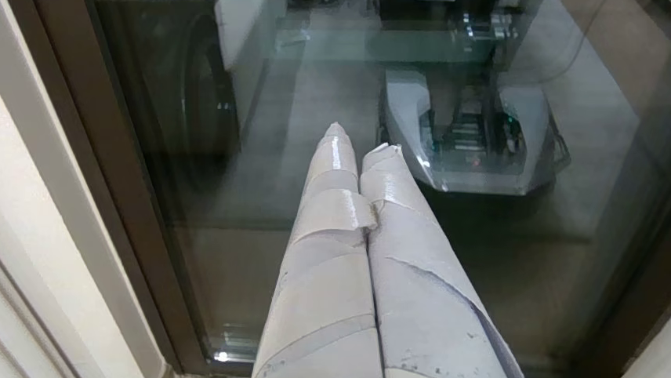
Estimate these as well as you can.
What's the difference between how far the point at (116,224) is and how far the point at (42,125) is from the camera? [meters]
0.179
Who's closer to the camera, the point at (9,72) or the point at (27,274)?
point at (9,72)
How far away does the point at (601,51) sit from the point where this was shot? [meters]
0.606
Say the depth of the point at (178,364). [meters]
1.116
